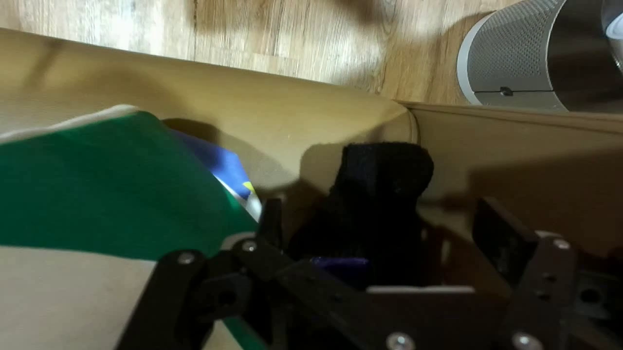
* **the black sock @ (x=376, y=194) camera distance (cm):** 24.8
* **the tote bag @ (x=111, y=194) compared to pixel (x=456, y=212), nearer:** tote bag @ (x=111, y=194)
* **nearest pick (pixel (x=578, y=26), pixel (x=190, y=37)):** pixel (x=578, y=26)
* **larger camera distance pixel (x=394, y=45) or pixel (x=519, y=101):** pixel (x=394, y=45)
